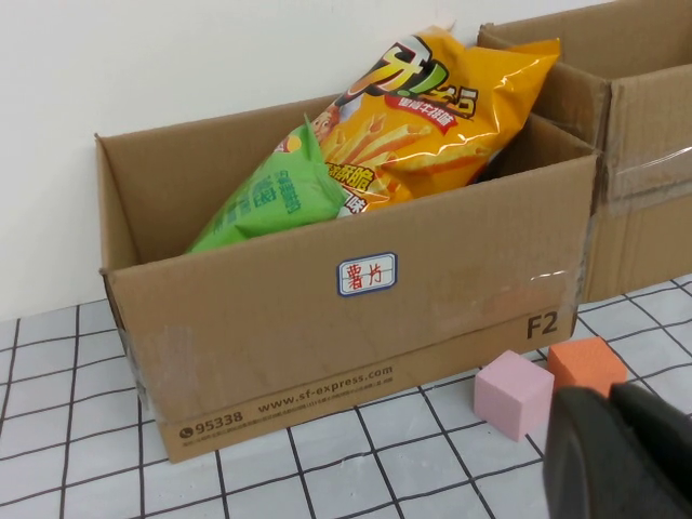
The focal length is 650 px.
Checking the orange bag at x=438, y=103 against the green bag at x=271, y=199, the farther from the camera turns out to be the orange bag.
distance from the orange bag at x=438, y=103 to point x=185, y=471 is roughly 30.8 cm
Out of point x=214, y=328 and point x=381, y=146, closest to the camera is point x=214, y=328.
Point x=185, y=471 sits 42.3 cm from the camera.
